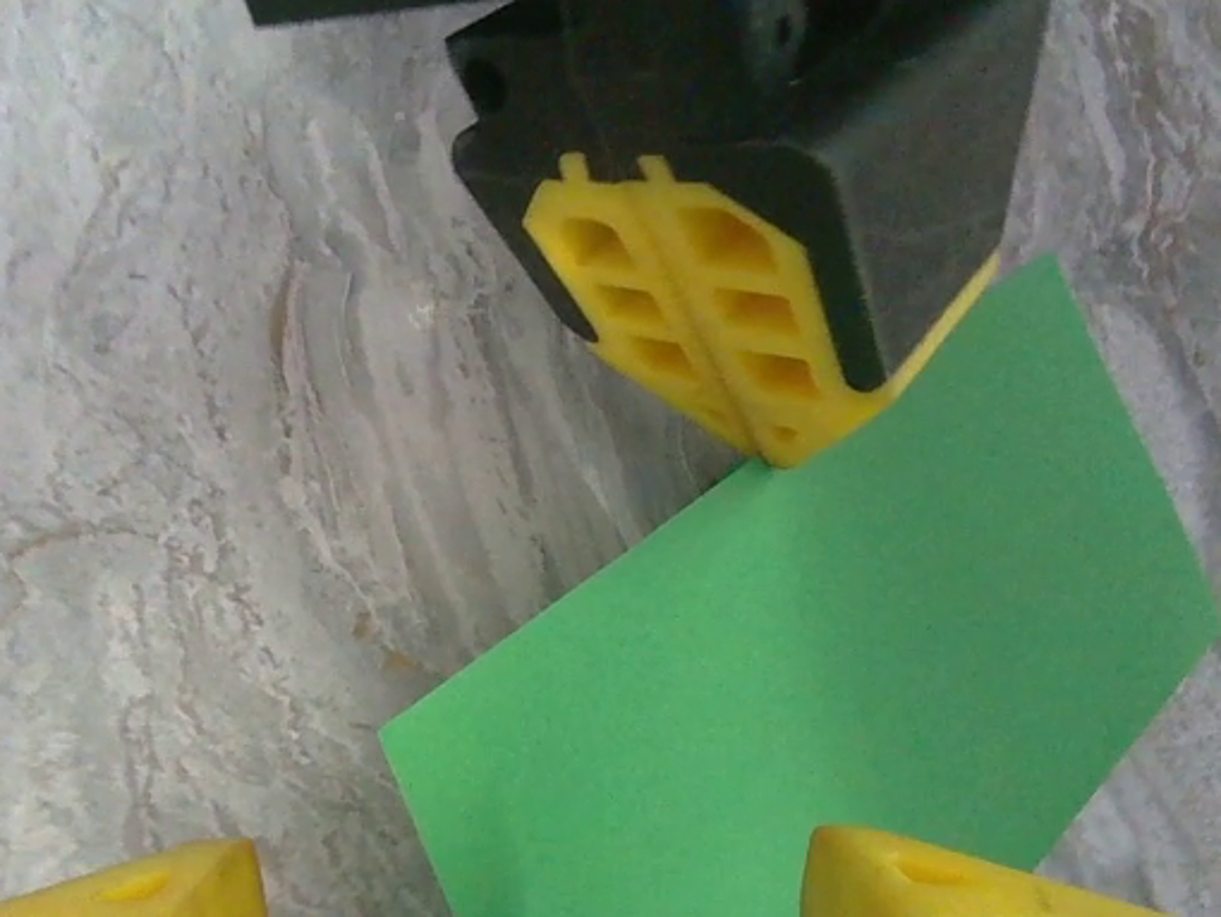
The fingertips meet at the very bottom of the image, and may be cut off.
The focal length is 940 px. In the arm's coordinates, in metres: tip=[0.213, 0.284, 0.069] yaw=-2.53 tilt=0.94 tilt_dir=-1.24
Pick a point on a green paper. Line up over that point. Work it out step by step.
Green paper: pixel (918, 633)
Going straight down, the gripper lands at: (470, 896)
Gap right in the picture ≈ 0.079 m
Gap up in the picture ≈ 0.043 m
Picture right, in the arm's axes = (cos(yaw), sin(yaw)) = (cos(-2.53), sin(-2.53)) = (-0.819, -0.574)
Picture up, in the arm's axes = (-sin(yaw), cos(yaw)) = (0.574, -0.819)
Move = gap right × picture right + gap up × picture up = 0.079 × (-0.819, -0.574) + 0.043 × (0.574, -0.819) = (-0.040, -0.081) m
Target = tip + move = (0.213, 0.284) + (-0.040, -0.081) = (0.173, 0.203) m
Distance to move = √((-0.040)² + (-0.081)²) = 0.090 m
Lined up already (within 0.02 m)? 0.090 ≥ 0.02, so no
